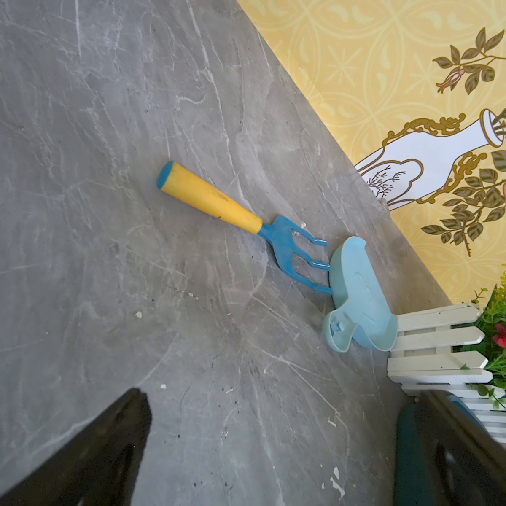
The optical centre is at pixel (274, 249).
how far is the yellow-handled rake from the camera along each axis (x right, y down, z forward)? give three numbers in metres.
[-0.081, -0.048, 0.233]
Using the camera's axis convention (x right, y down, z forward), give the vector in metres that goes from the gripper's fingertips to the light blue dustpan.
[0.106, 0.027, 0.290]
